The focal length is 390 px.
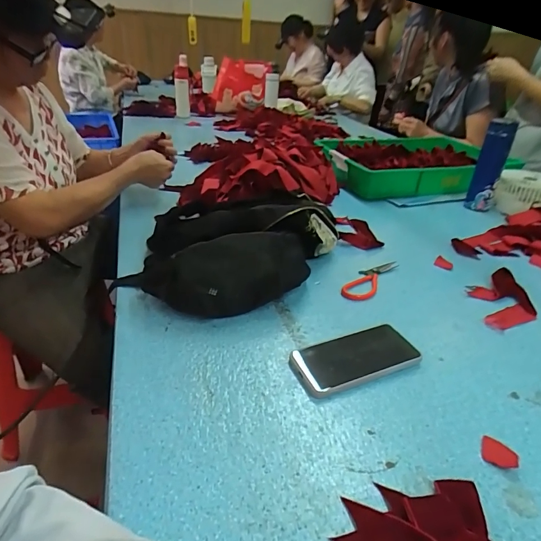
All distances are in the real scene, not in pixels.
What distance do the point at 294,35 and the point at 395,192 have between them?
1768 mm

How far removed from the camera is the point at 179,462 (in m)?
0.379

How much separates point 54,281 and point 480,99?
1450 millimetres

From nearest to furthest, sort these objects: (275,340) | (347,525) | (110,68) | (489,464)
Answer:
(347,525) < (489,464) < (275,340) < (110,68)

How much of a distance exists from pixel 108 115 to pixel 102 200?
1.433 meters

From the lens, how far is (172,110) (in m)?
1.865

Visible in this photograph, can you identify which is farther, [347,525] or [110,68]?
[110,68]

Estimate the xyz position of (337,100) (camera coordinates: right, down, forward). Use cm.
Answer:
(36.0, -92.0, 208.6)

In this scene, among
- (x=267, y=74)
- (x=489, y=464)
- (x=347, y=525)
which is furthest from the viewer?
(x=267, y=74)

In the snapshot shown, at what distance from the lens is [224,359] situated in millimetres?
502

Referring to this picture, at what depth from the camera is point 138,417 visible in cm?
41.8

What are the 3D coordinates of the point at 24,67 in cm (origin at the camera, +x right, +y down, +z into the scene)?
(-42.3, -35.0, 66.4)

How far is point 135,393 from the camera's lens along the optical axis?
1.465 feet

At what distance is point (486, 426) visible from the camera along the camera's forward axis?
42.6cm

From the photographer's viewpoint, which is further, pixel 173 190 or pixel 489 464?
pixel 173 190

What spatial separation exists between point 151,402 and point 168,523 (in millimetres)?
133

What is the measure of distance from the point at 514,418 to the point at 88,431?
1225 millimetres

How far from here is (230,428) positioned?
0.414 meters

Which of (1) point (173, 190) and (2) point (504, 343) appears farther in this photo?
(1) point (173, 190)

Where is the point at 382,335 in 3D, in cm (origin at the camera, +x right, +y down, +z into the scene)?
(15.7, 9.2, 54.0)

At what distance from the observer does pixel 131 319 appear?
0.566m

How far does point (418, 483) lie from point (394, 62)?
2713mm

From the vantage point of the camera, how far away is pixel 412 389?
1.541ft
